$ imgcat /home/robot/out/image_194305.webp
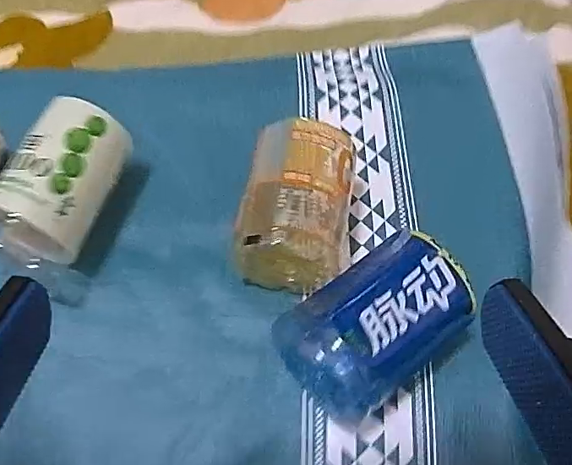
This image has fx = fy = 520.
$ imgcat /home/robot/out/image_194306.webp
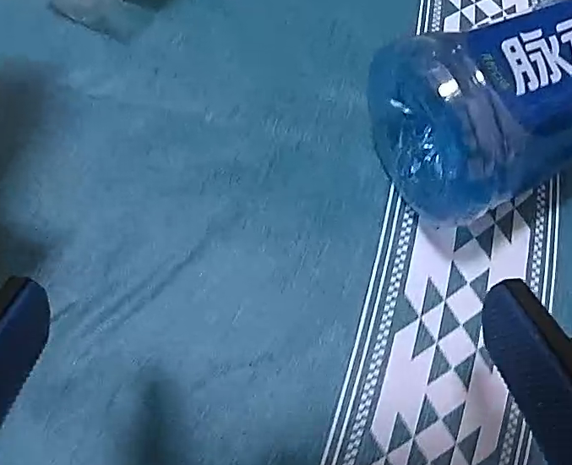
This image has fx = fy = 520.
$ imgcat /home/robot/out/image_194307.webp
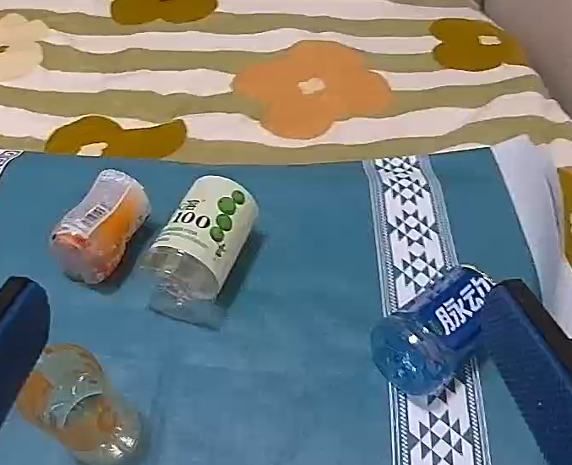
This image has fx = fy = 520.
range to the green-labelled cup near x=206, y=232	38.3cm
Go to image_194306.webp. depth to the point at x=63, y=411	16.5cm
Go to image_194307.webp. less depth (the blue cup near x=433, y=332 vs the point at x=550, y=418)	The point at x=550, y=418
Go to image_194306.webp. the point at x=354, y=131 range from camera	20.3cm
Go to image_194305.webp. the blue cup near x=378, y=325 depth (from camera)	22.5cm
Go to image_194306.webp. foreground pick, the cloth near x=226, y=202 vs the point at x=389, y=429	The point at x=389, y=429
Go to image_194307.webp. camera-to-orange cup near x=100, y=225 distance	39.3cm
